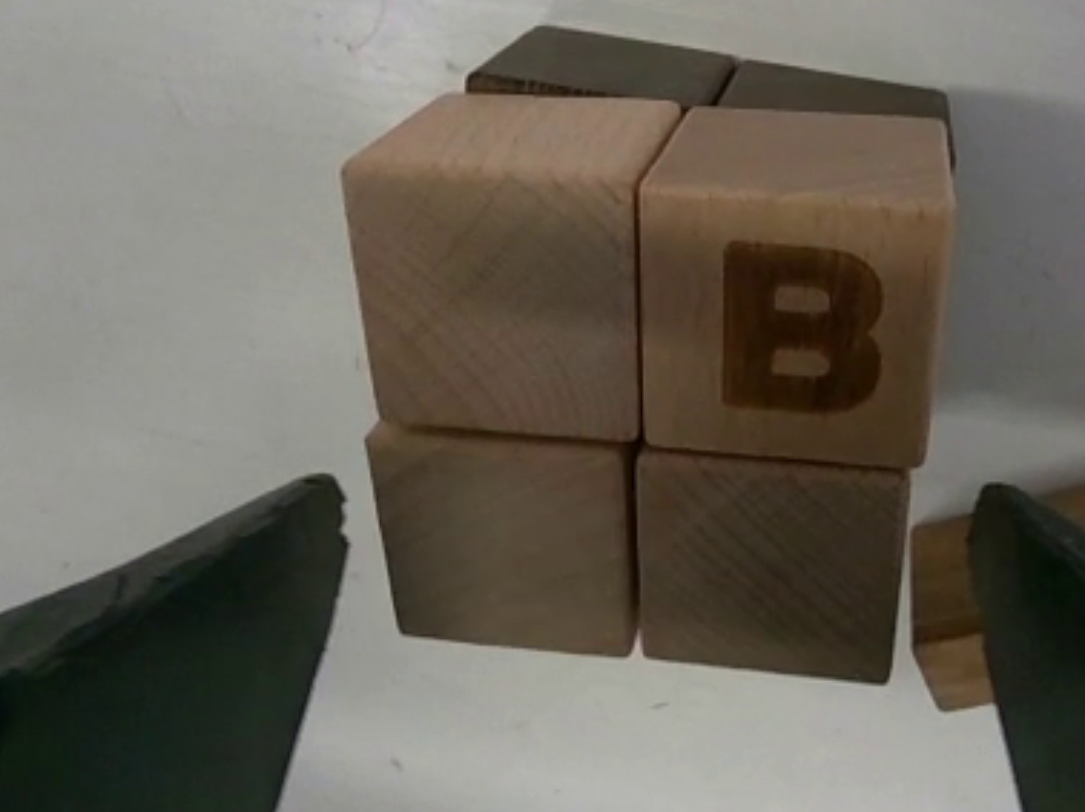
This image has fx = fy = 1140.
Does the wood block tower at (x=650, y=268) fit in 0.091 meters of space side to side? Yes.
How far is it from the small dark cube at (x=552, y=61) over to the wood block tower at (x=650, y=268)? Report lengths in m. Digits only. 0.048
Compare the small dark cube at (x=552, y=61) with the wood block tower at (x=650, y=268): which one is closer to the camera? wood block tower
